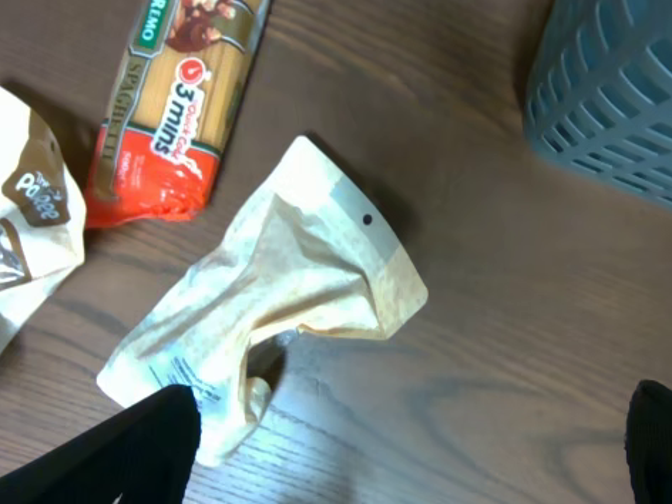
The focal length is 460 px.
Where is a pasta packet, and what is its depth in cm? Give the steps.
Location: (187, 63)
Opposite edges: (115, 88), (231, 126)
Span in the image = sqrt((231 - 115)^2 + (126 - 88)^2) = 122 px
True span: about 7.9 cm
Distance = focal length * true span / span in the image = 460 * 7.9 / 122 = 29.8 cm
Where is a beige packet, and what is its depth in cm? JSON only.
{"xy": [306, 271], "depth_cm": 30.2}
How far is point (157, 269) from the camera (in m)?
0.334
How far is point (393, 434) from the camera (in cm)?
34.0
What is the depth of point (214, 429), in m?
0.280
